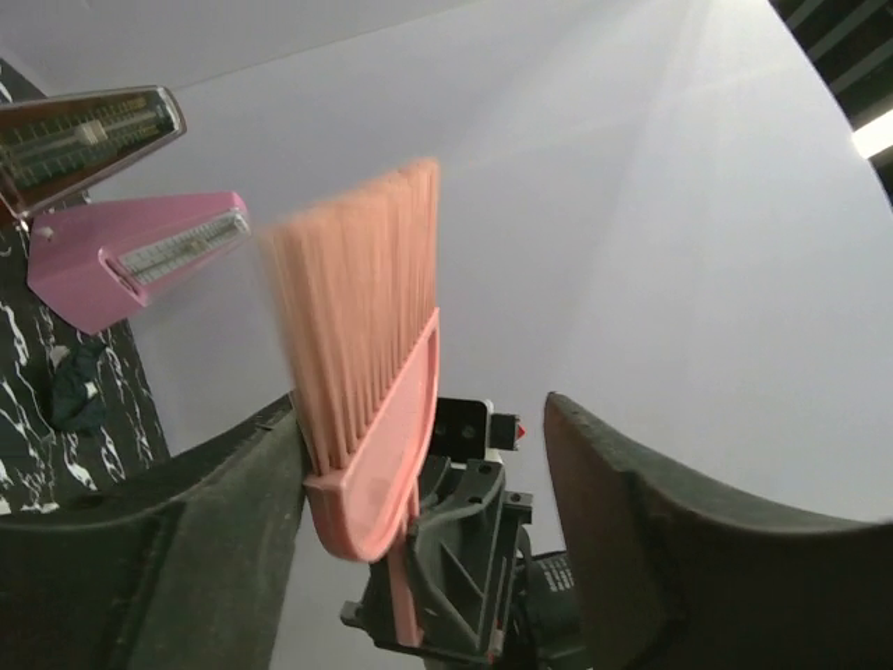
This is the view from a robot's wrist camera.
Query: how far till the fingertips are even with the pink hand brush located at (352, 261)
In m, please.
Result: 0.021 meters
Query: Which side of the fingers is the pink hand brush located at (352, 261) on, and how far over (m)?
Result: left 0.019 meters
